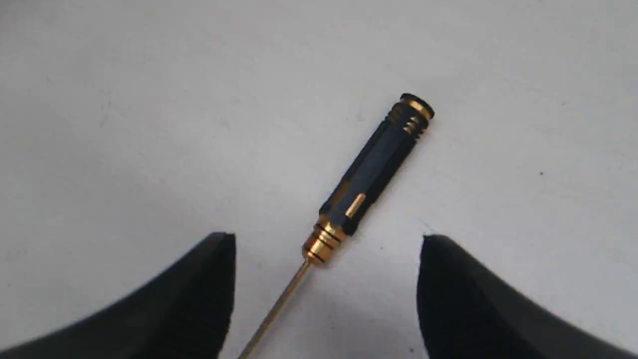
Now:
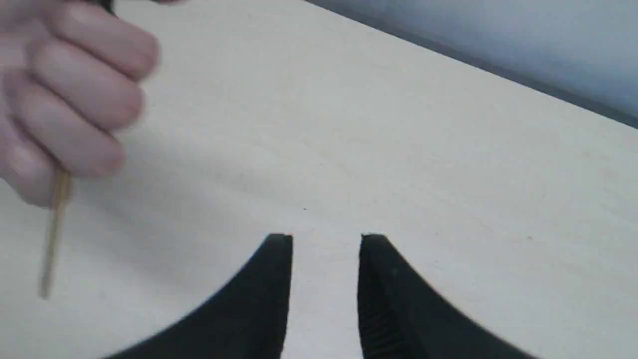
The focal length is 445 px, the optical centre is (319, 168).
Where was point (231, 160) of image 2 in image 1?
out of view
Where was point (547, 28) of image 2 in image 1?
out of view
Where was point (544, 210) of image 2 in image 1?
out of view
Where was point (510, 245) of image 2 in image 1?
out of view
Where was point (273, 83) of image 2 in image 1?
out of view
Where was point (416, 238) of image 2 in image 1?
out of view
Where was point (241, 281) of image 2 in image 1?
on the gripper
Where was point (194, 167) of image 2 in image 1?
out of view
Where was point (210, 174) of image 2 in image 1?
out of view
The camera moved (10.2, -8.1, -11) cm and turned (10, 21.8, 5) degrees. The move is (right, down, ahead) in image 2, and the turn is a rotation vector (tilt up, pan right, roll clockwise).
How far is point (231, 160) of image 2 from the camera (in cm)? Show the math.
Same point in image 1: out of view, so can't triangulate
Depth ≈ 38.2 cm
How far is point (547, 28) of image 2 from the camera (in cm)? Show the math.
Same point in image 1: out of view, so can't triangulate
Depth ≈ 44.0 cm
